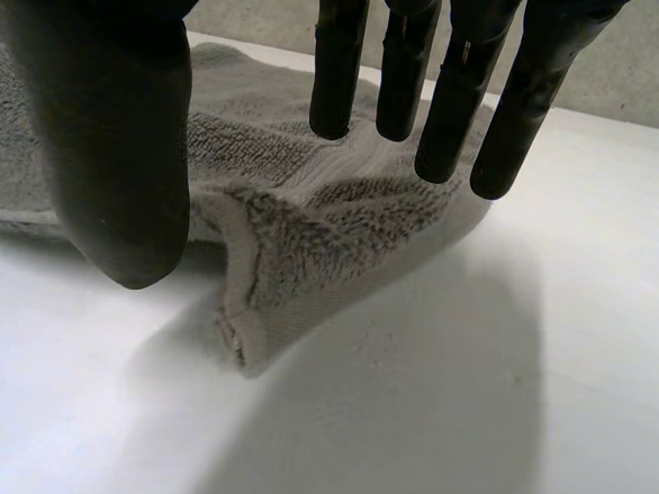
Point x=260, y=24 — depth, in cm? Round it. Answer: ~69 centimetres.
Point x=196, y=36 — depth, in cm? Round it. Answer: ~71 centimetres.
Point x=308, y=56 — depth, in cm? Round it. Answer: ~67 centimetres.
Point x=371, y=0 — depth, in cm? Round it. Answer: ~61 centimetres.
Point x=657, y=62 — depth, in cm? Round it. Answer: ~51 centimetres.
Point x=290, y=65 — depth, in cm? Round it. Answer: ~62 centimetres.
